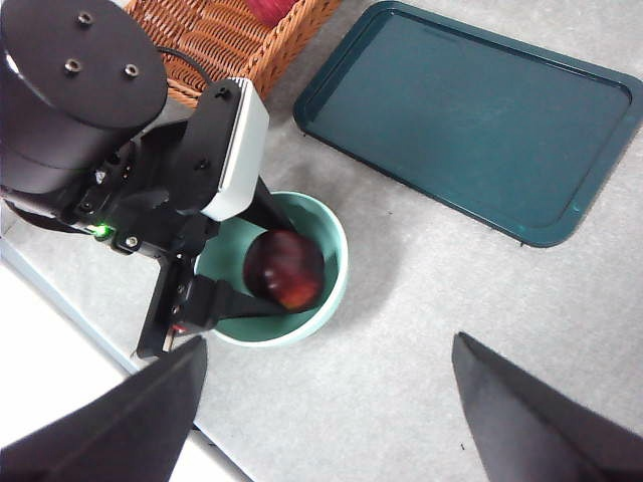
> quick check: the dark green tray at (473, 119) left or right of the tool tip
I'd say right.
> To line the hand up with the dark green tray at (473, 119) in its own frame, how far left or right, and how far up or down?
It's 0.122m right and 0.027m up.
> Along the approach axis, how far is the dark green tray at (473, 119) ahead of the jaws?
Something like 0.293m.
